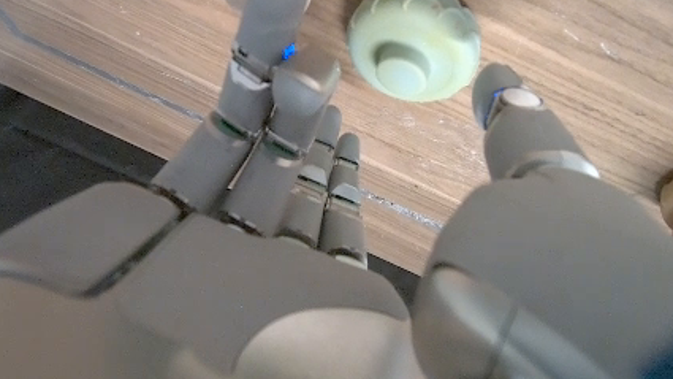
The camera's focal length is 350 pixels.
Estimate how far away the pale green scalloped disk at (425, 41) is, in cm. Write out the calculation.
Actual span ≈ 5.9 cm
Opposite edges: (347, 41), (480, 41)
Span in the image = 480 - 347 = 133 px
Distance from the camera = focal length · actual span / span in the image = 350 · 5.9 / 133 = 15.5 cm
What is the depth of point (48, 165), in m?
0.582
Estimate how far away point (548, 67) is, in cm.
16.4
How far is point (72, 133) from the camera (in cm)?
59.9
